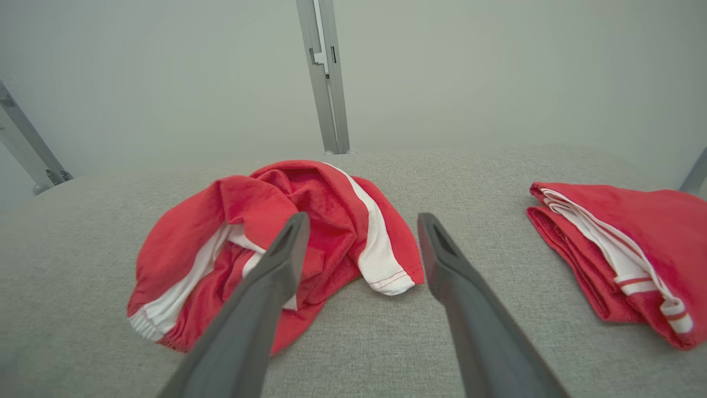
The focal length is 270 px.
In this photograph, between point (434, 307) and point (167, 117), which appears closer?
point (434, 307)

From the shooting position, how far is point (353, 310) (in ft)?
0.72

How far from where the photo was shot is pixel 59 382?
0.650 feet

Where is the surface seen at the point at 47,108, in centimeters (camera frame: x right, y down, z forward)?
(-95.6, -27.8, 81.0)

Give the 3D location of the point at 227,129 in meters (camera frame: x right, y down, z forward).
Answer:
(-0.354, -0.193, 0.781)

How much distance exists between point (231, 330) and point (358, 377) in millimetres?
155

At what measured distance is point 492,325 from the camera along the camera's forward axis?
63mm

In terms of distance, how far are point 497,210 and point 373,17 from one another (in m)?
0.51

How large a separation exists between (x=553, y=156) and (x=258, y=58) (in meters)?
0.65

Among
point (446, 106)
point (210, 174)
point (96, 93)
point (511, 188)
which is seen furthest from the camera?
point (96, 93)

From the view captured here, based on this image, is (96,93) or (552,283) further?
(96,93)

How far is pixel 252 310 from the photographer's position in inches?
2.68

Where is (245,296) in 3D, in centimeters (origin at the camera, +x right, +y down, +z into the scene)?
(-2.8, 2.6, 7.1)

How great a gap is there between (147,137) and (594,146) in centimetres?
109.9

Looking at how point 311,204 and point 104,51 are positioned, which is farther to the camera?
point 104,51

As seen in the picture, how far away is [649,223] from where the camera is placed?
0.750ft

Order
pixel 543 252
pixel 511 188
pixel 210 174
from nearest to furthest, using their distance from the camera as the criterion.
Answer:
pixel 543 252, pixel 511 188, pixel 210 174

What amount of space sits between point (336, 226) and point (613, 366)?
0.21 m

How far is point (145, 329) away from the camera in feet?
0.54

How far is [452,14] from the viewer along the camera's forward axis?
1.869 feet

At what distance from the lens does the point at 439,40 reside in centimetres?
59.9

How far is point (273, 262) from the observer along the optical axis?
0.08 metres

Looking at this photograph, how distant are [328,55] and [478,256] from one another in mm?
579
